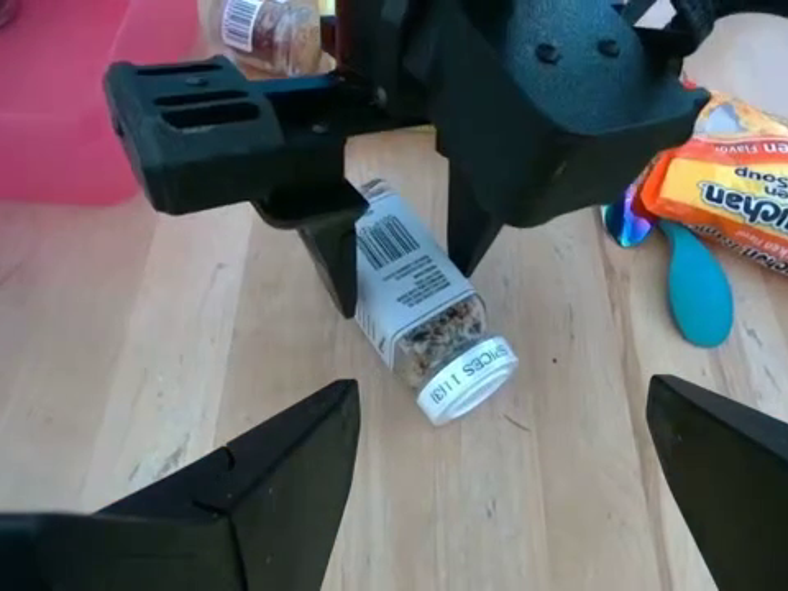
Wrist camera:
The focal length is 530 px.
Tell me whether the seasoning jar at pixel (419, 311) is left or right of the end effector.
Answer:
left
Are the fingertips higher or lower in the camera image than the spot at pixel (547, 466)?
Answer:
higher
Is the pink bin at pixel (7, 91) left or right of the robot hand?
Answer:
left
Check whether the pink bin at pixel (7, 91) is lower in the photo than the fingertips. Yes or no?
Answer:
no
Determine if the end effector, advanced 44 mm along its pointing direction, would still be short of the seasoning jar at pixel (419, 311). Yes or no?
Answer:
yes
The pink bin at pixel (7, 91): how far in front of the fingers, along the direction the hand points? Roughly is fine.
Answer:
22 cm
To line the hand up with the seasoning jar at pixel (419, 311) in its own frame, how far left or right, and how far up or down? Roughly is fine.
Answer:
2 cm to the left; 2 cm down
